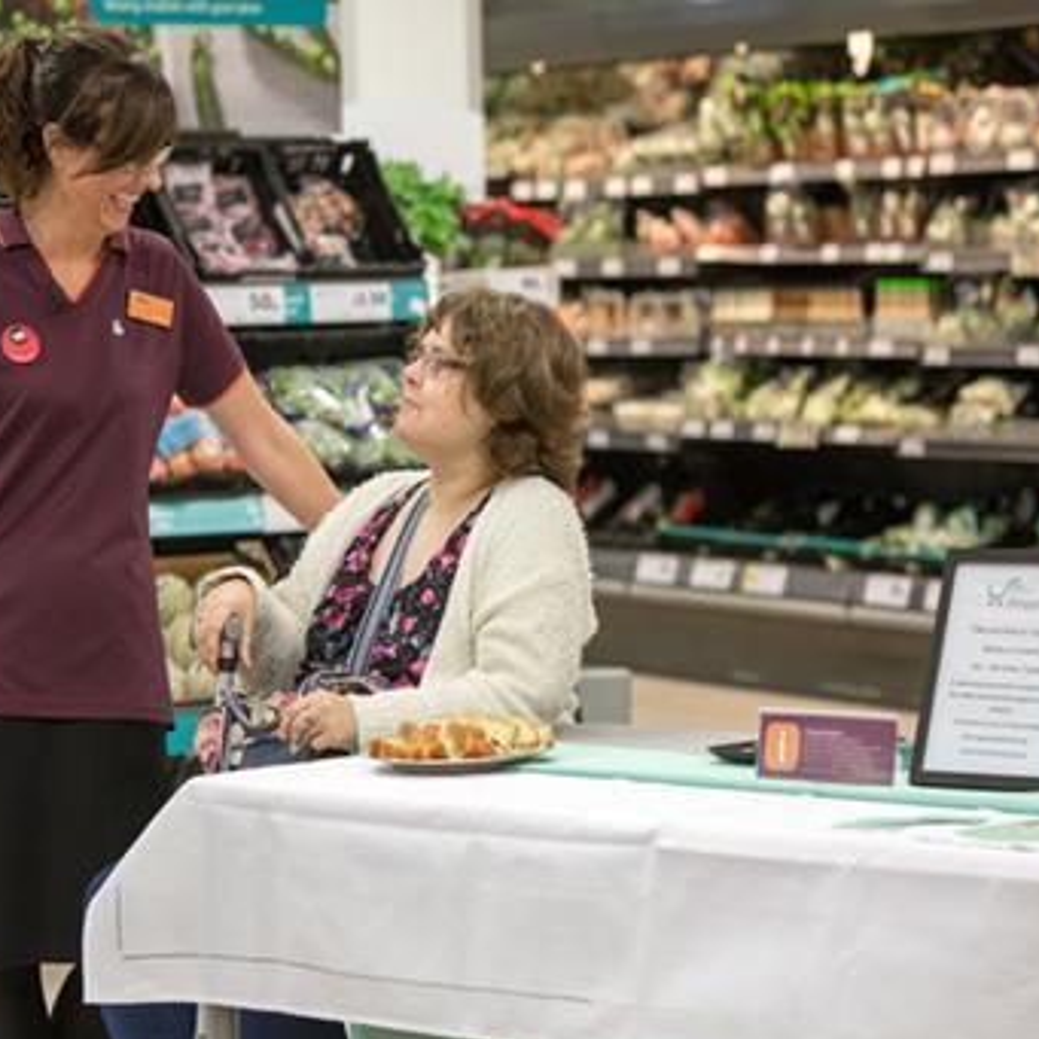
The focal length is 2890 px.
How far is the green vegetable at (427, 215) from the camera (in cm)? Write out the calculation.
Endpoints: (394, 160), (442, 259)
Real size ≈ 27.0 cm
Apparent size = √((442 − 394)² + (259 − 160)²) = 110 px
Depth = focal length × real size ÷ apparent size = 2890 × 27.0 ÷ 110 = 709.4 cm
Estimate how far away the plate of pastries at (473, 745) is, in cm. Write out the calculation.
Endpoints: (368, 750), (555, 738)
Real size ≈ 21.1 cm
Apparent size = √((555 − 368)² + (750 − 738)²) = 187 px
Depth = focal length × real size ÷ apparent size = 2890 × 21.1 ÷ 187 = 326.1 cm
